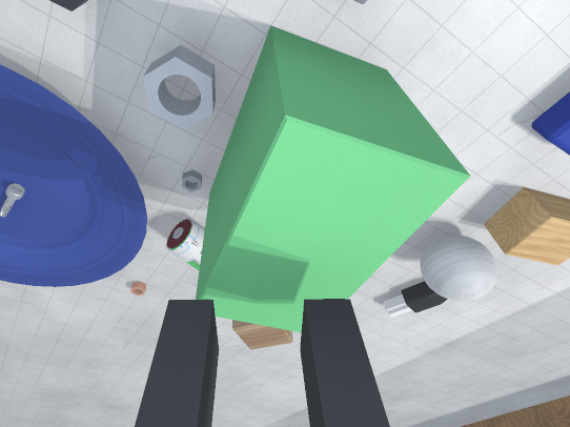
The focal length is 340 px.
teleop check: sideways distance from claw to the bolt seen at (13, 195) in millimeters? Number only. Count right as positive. -122
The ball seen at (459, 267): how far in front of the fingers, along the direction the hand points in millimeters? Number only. 63
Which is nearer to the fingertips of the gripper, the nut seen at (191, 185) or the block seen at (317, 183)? block
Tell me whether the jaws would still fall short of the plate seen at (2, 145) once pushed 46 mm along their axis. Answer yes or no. Yes
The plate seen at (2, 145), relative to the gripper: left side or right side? left
